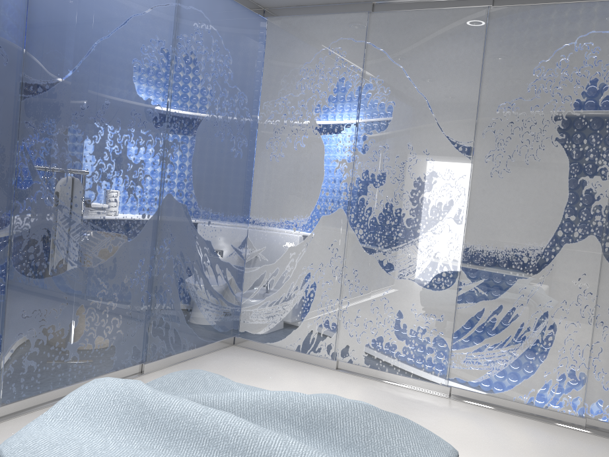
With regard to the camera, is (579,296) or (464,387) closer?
(579,296)

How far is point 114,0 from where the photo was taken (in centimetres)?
337

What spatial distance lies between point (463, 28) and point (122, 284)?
283cm

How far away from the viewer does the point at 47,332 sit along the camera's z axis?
10.6 feet

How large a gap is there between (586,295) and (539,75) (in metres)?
1.44

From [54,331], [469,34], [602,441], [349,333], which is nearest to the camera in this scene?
[54,331]

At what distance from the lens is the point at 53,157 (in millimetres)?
3135

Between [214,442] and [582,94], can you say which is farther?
[582,94]

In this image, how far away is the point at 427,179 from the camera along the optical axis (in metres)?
4.11

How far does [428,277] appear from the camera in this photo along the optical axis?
4.12 m

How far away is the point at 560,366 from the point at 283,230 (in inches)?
86.2

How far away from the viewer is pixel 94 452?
6.02 ft

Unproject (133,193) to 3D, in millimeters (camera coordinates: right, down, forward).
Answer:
(-1074, -223, 3690)

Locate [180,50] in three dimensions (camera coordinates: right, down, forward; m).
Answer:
(-0.82, -1.18, 3.88)

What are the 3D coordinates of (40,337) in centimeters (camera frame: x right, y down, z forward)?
(-143, 59, 320)

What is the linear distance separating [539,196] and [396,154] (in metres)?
1.02

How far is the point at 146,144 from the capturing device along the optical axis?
3741mm

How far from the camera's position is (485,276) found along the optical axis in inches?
156

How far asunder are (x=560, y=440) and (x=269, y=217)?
2.55 metres

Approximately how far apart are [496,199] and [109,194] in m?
2.49

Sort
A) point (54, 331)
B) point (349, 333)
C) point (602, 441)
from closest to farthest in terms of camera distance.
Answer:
point (54, 331)
point (602, 441)
point (349, 333)

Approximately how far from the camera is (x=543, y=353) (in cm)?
380

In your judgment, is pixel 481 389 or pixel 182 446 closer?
pixel 182 446
